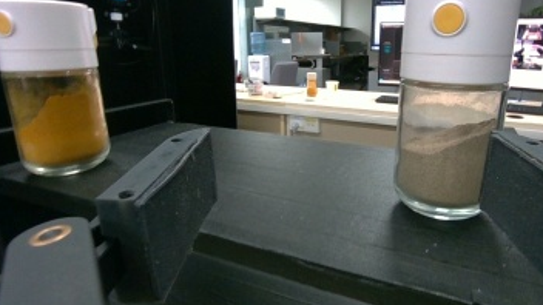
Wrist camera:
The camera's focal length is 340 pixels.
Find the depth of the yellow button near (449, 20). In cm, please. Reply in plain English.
The estimated depth of the yellow button near (449, 20) from the camera is 16 cm.
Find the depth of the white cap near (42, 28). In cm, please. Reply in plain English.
The estimated depth of the white cap near (42, 28) from the camera is 20 cm.
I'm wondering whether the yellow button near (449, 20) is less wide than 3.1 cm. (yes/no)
Yes
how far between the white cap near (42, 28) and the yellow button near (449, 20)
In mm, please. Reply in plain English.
The segment joining the white cap near (42, 28) and the yellow button near (449, 20) has a length of 233 mm.
